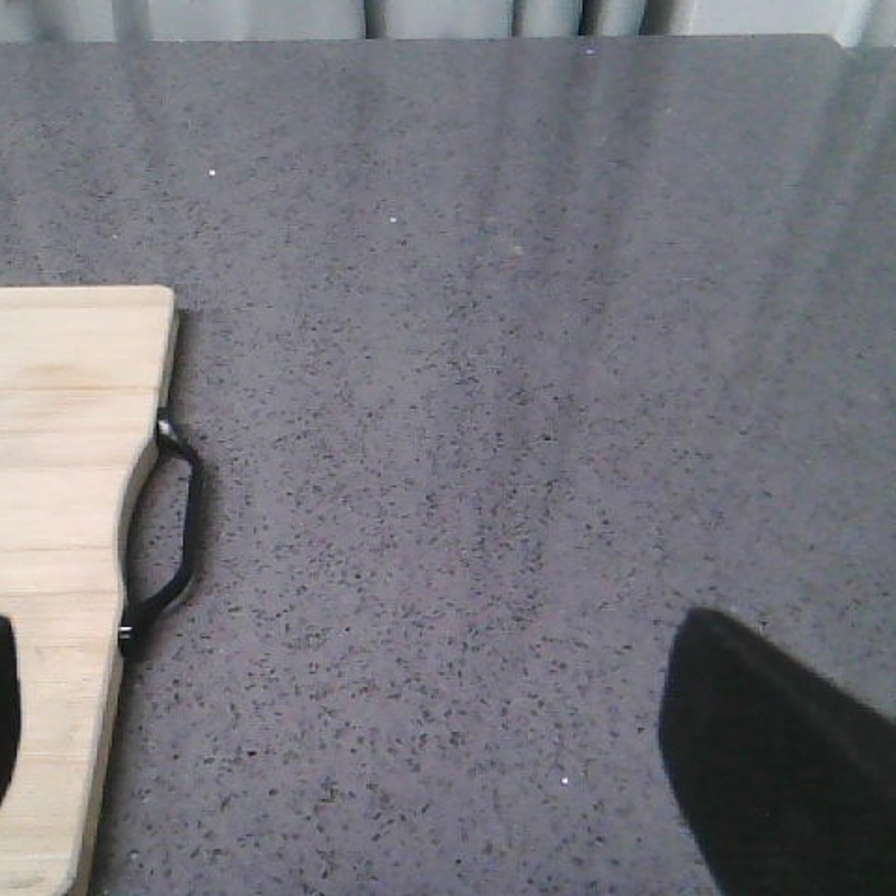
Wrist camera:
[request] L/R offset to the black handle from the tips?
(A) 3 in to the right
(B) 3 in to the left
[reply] (B) 3 in to the left
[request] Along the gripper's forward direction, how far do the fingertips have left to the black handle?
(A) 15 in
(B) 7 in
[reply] (B) 7 in
